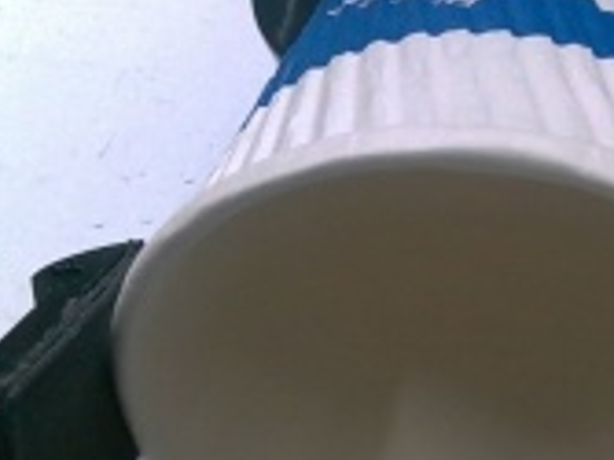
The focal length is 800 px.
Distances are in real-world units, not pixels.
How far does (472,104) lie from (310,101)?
0.054ft

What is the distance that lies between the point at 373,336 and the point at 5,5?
1.395ft

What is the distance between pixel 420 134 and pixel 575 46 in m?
0.02

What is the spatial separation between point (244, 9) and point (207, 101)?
85 mm

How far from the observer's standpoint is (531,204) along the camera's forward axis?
0.07 meters

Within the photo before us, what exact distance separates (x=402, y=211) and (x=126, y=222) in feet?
0.89

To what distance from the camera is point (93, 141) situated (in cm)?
36.7

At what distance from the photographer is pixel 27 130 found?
37.3 centimetres

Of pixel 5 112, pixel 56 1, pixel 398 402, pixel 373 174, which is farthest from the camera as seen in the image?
pixel 56 1

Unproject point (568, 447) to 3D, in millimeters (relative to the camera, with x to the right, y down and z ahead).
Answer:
(29, 24, 86)

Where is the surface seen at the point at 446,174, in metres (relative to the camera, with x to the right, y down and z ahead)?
(0.012, -0.005, 0.067)

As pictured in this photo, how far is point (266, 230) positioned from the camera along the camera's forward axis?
0.247 ft

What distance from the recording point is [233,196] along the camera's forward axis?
0.07 metres

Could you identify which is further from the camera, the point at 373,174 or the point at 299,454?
the point at 299,454

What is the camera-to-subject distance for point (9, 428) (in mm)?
71

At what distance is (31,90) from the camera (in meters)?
0.40

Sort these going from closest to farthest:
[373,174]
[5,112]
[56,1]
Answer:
[373,174] < [5,112] < [56,1]

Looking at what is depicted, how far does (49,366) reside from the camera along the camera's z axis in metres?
0.08

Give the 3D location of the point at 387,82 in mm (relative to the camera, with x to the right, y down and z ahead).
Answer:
(8, -14, 74)

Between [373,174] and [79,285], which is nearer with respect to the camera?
[373,174]

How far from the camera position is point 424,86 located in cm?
7.2

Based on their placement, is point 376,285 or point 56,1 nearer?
point 376,285

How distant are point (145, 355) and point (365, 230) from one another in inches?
1.12
